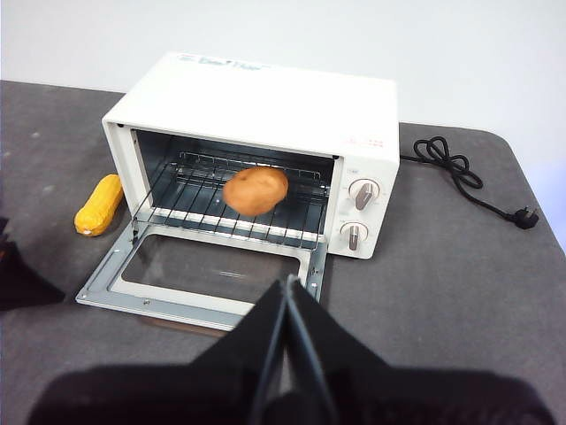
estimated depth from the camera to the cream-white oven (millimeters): 535
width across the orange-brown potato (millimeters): 63
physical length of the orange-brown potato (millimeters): 88
